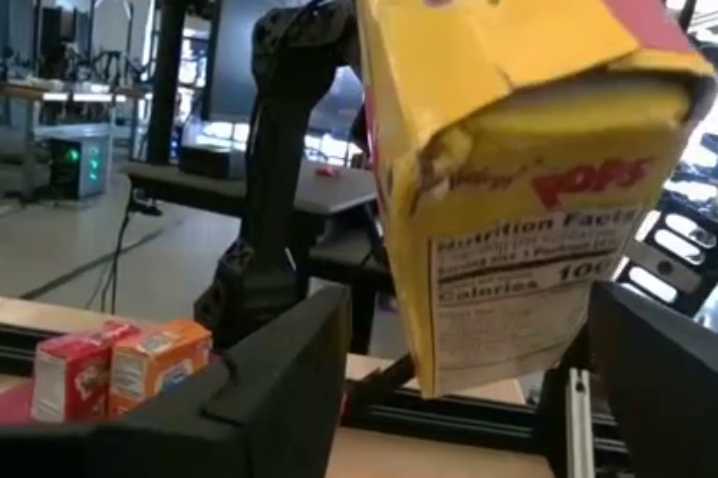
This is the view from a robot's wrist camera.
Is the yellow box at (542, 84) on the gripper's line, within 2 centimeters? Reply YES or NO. NO.
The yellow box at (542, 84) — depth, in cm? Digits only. 9.6
